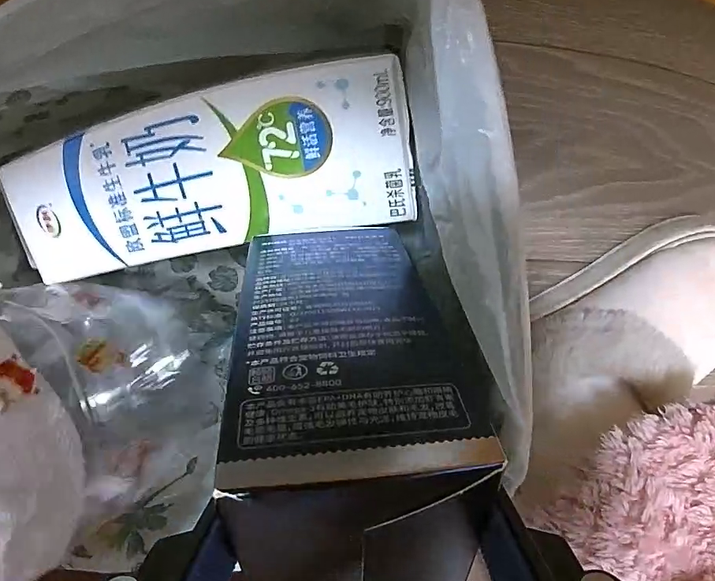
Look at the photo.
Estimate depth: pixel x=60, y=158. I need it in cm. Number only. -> 19.1
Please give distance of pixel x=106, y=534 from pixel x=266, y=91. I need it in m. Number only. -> 0.192
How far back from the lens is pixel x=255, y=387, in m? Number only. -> 0.113
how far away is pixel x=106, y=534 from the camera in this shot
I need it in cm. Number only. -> 16.6
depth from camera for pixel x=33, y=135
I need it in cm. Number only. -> 19.6
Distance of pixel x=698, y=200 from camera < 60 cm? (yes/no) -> Yes.
